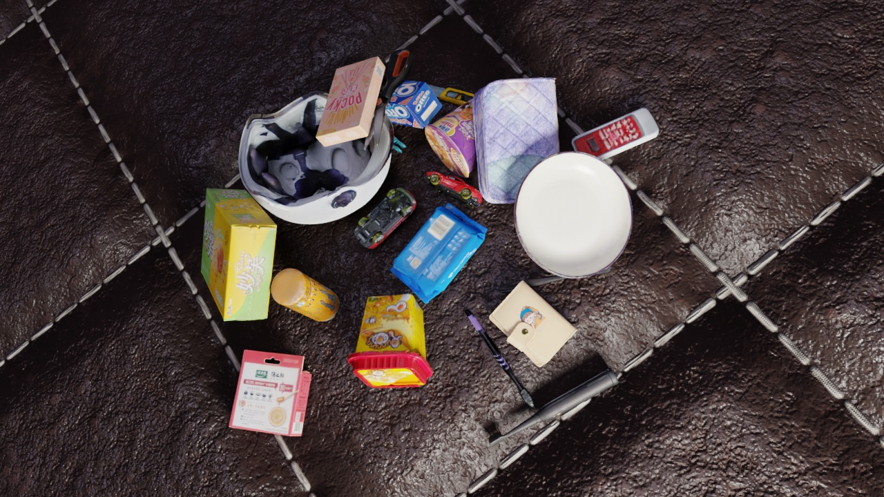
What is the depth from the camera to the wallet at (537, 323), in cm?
98.3
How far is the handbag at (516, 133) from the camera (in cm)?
100.3
